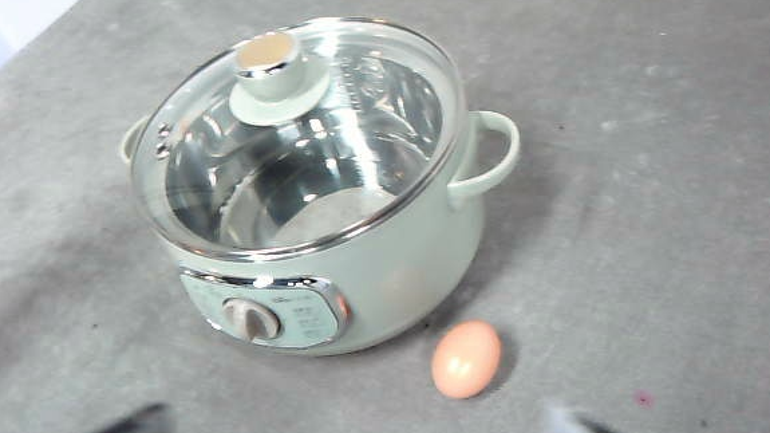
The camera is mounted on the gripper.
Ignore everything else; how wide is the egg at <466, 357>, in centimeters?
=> About 4.6 centimeters
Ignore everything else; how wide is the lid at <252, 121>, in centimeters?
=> About 14.3 centimeters
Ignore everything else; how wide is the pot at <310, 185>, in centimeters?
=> About 24.2 centimeters
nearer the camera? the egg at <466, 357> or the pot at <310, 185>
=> The egg
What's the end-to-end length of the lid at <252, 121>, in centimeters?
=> About 23.6 centimeters
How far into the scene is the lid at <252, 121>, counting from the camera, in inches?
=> About 15.3 inches
